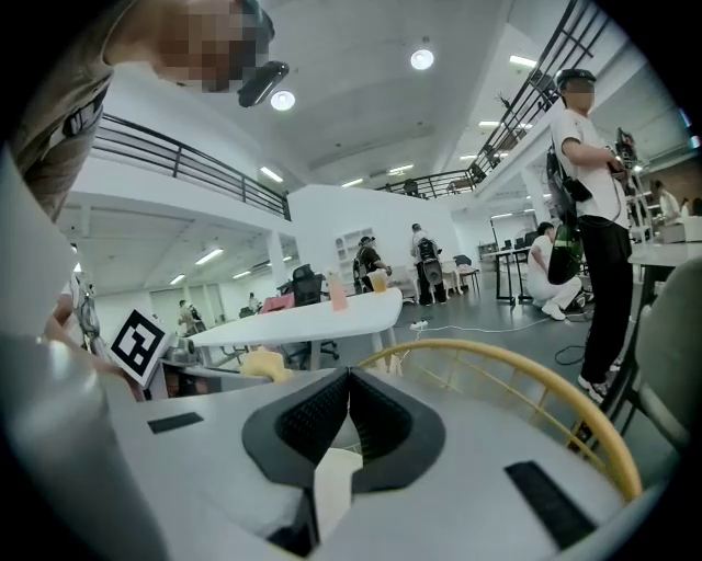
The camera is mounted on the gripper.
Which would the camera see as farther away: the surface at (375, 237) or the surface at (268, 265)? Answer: surface at (268, 265)
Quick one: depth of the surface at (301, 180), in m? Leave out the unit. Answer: 5.41
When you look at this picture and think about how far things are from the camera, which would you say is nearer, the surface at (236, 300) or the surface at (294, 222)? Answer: surface at (294, 222)
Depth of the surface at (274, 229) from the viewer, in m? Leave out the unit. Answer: 3.44
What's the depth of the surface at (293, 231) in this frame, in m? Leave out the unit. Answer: 4.10
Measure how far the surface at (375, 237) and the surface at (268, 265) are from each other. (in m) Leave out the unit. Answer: 4.48
